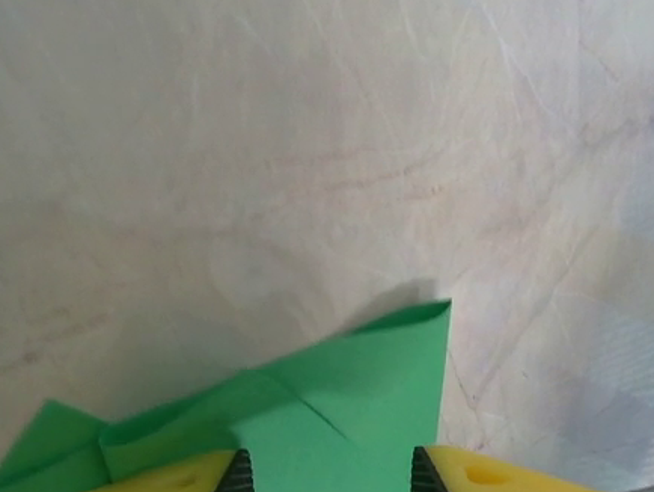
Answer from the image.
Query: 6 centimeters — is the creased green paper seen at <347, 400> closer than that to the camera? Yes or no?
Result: No.
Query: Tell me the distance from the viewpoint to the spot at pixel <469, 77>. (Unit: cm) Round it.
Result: 11 centimeters.
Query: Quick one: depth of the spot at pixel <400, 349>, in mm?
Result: 111 millimeters.
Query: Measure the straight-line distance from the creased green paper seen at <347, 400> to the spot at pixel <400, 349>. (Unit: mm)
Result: 14 millimeters.
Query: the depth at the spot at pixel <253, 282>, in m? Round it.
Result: 0.08 meters.
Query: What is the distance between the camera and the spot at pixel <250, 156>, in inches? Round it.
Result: 3 inches.
